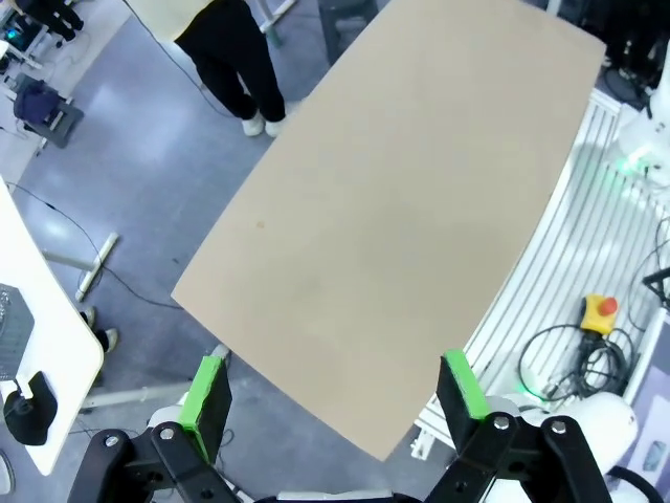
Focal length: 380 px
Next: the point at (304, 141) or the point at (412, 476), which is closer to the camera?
the point at (304, 141)
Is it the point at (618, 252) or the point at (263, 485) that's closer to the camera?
the point at (618, 252)
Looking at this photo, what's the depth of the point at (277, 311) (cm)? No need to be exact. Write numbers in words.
seventy-eight centimetres
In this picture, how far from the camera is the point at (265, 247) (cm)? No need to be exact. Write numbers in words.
eighty-one centimetres
